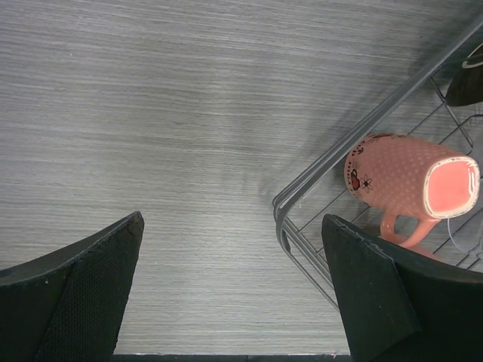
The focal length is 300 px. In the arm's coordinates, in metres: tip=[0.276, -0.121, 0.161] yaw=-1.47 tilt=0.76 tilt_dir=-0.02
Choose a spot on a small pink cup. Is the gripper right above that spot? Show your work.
Small pink cup: pixel (407, 185)
Going straight down, the gripper lands at: (220, 183)
Gap right in the picture ≈ 0.129 m
Gap up in the picture ≈ 0.009 m
Picture right, in the arm's axes = (cos(yaw), sin(yaw)) = (cos(-1.47), sin(-1.47)) = (0.101, -0.995)
Picture up, in the arm's axes = (-sin(yaw), cos(yaw)) = (0.995, 0.101)
Move = gap right · picture right + gap up · picture up = 0.129 · (0.101, -0.995) + 0.009 · (0.995, 0.101) = (0.022, -0.127) m
New position = tip + move = (0.276, -0.121) + (0.022, -0.127) = (0.298, -0.248) m
Length of the move = √(0.022² + (-0.127)²) = 0.129 m
Lined up (within 0.02 m)? 0.129 ≥ 0.02, so no
